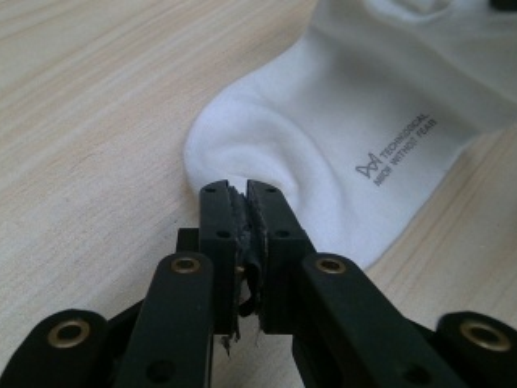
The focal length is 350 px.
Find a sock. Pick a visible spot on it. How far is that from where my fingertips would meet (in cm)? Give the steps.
Where the fingertips would meet: pixel (238, 217), depth ≈ 11.4 cm
Sock: pixel (348, 125), depth ≈ 13.0 cm
Forward = object depth - fingertip depth = 13.0 - 11.4 = 1.6 cm
Right of the fingertips ≈ 4.2 cm
Down from the fingertips ≈ -3.3 cm
Distance = sqrt(forward^2 + right^2 + down^2) = sqrt(1.6^2 + 4.2^2 + (-3.3)^2) = 5.6 cm
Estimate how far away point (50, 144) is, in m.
0.126
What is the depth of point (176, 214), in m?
0.117
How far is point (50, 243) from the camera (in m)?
0.110
